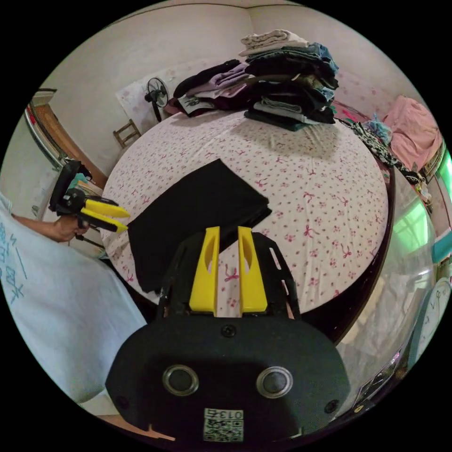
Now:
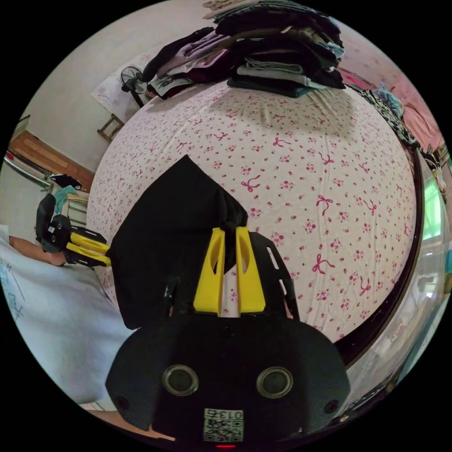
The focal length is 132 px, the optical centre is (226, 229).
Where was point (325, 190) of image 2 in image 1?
[308, 189]
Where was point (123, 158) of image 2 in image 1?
[150, 157]
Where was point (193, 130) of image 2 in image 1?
[218, 145]
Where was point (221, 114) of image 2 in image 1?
[240, 137]
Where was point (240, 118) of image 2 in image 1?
[253, 142]
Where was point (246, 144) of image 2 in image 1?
[257, 159]
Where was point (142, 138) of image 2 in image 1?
[171, 144]
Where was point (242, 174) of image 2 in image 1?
[255, 177]
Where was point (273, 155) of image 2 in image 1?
[275, 167]
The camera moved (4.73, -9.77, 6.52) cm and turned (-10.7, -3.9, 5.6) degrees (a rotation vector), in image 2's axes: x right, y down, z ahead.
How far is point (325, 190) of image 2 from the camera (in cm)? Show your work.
Same point in image 1: (308, 189)
Lens distortion: too large to triangulate
Depth ~ 15.8 cm
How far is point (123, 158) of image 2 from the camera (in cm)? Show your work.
Same point in image 1: (150, 157)
Lens distortion: too large to triangulate
Depth ~ 33.8 cm
